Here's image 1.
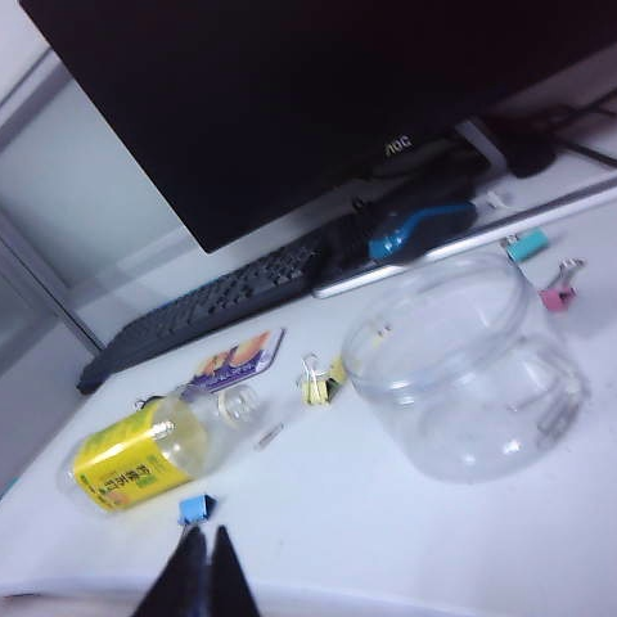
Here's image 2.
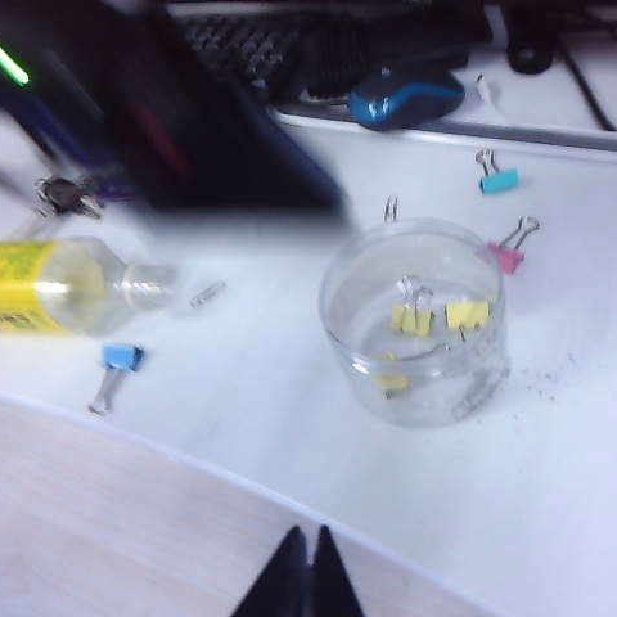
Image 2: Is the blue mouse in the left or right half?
Right.
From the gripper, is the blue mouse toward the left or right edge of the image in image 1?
Right.
